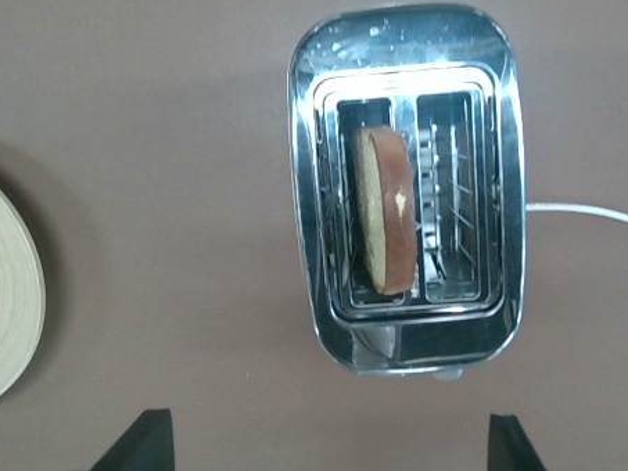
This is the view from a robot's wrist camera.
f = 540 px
State the lateral offset of the bread with respect to the gripper tips.
right by 0.020 m
How big a vertical shift, in the tool frame, aims the gripper at the bread?
A. up by 0.063 m
B. down by 0.063 m
A
Robot, how far forward along the tool axis is the bread from your fingertips?
A. 0.062 m
B. 0.149 m
C. 0.096 m
B
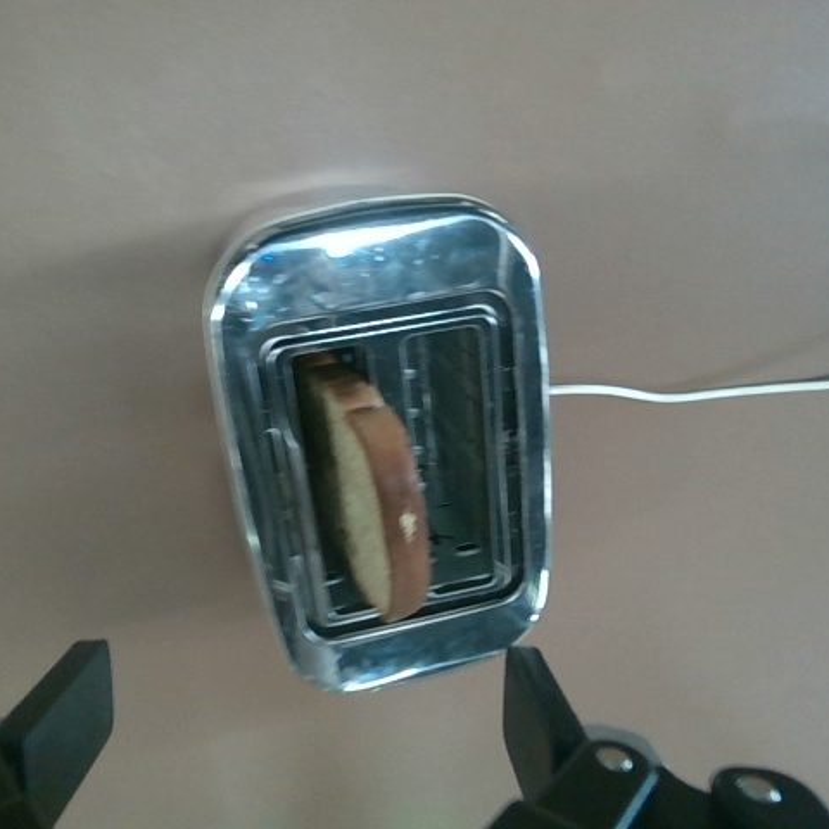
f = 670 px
State the lateral offset of the bread with respect to the gripper tips.
right by 0.015 m
How big a vertical shift, in the tool frame, aims the gripper at the bread?
up by 0.012 m
Robot, how far forward along the tool axis is the bread from your fingertips?
A. 0.042 m
B. 0.069 m
C. 0.114 m
D. 0.026 m
C
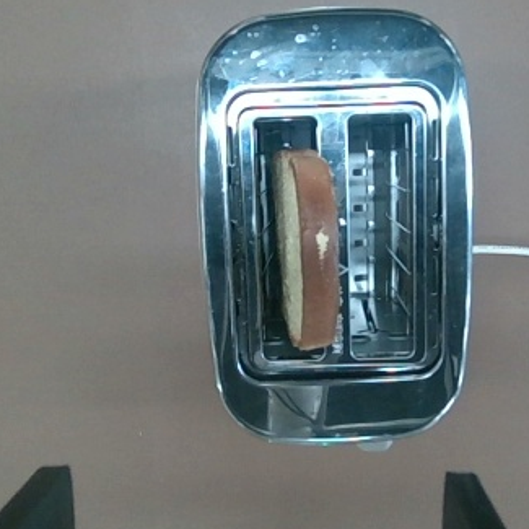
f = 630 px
State the lateral offset of the bread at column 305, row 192 with respect to the gripper tips.
right by 0.011 m
How big a vertical shift, in the tool frame, aims the gripper at the bread?
A. up by 0.074 m
B. down by 0.074 m
A
Robot, how far forward along the tool axis is the bread from your fingertips?
A. 0.149 m
B. 0.089 m
A
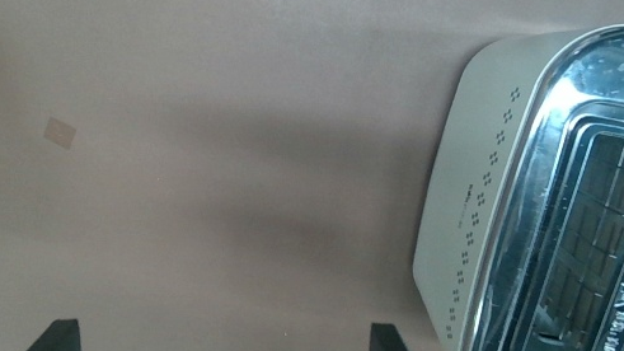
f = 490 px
State the lateral offset of the toaster with respect to the gripper tips.
A. right by 0.166 m
B. left by 0.166 m
A
Robot, how far forward along the tool axis is the toaster from your fingertips?
A. 0.052 m
B. 0.104 m
B
